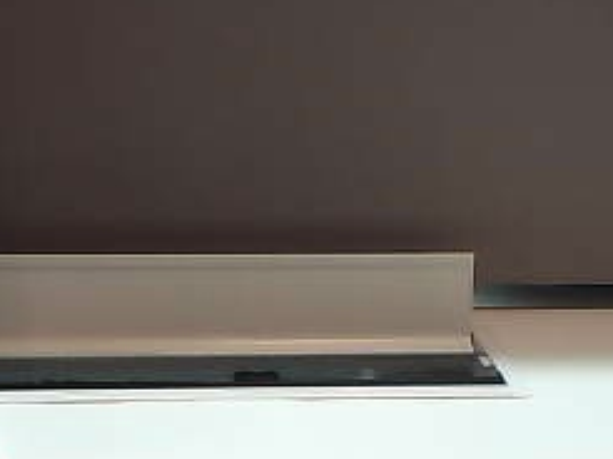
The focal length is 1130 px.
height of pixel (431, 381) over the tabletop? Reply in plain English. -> It's 0.0 cm up.
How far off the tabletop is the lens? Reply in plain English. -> The camera is at 25.6 cm.
